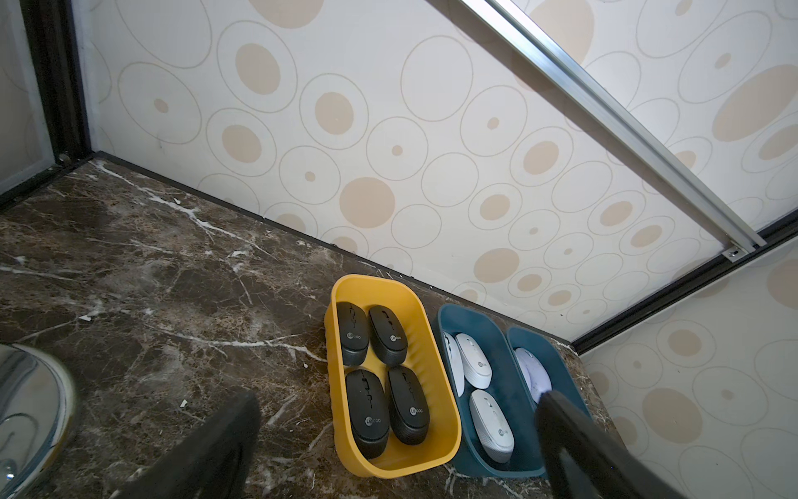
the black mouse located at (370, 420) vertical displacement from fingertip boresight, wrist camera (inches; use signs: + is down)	+9.3
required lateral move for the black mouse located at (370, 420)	left
